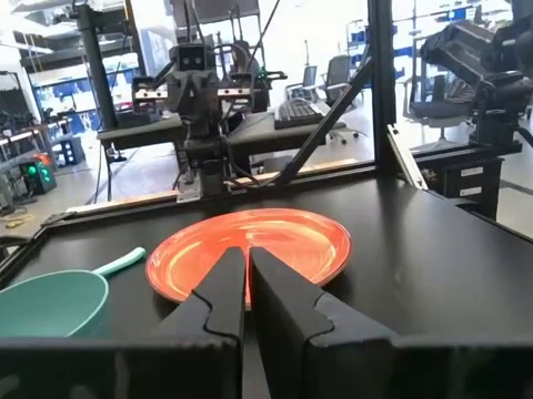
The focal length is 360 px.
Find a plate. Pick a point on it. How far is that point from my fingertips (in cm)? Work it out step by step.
Where the fingertips would meet: pixel (248, 265), depth ≈ 11.0 cm
Plate: pixel (307, 238), depth ≈ 50.6 cm
Forward = object depth - fingertip depth = 50.6 - 11.0 = 39.6 cm
Right of the fingertips ≈ 12.0 cm
Down from the fingertips ≈ 3.2 cm
Straight-line distance = sqrt(forward^2 + right^2 + down^2) = sqrt(39.6^2 + 12.0^2 + 3.2^2) = 41.5 cm
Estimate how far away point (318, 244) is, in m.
0.48
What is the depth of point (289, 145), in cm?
108.1
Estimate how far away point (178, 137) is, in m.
1.21
